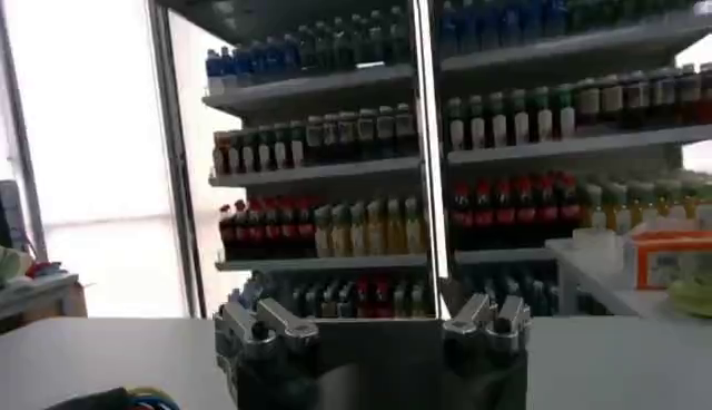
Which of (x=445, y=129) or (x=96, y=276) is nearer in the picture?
(x=445, y=129)

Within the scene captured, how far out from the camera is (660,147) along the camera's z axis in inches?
56.91

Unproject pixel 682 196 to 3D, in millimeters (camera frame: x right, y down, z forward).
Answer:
(1033, -50, 1167)

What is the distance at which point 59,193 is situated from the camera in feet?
8.563

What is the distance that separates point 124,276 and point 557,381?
111.71 inches

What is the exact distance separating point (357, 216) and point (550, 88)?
821 mm

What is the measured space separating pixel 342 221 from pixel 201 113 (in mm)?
1349

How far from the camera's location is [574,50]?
1222 millimetres

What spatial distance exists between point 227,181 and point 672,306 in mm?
1466

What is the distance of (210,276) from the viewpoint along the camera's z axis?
2.342 meters

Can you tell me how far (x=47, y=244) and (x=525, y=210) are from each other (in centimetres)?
321.8

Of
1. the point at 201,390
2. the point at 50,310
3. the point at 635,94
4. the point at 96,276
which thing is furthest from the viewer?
the point at 96,276

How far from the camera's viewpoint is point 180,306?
2451 millimetres

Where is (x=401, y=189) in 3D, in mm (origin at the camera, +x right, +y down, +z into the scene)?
(189, -102, 1708)

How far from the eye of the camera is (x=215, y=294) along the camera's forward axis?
2.345 metres

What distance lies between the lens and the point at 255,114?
176.5cm

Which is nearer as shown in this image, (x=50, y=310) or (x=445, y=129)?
(x=445, y=129)

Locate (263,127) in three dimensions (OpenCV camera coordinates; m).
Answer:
(-0.405, -0.352, 1.536)

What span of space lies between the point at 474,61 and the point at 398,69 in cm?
27.3

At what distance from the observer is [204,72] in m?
2.203

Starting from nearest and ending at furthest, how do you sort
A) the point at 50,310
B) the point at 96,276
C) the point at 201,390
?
the point at 201,390 → the point at 50,310 → the point at 96,276

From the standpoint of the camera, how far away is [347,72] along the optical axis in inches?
56.30
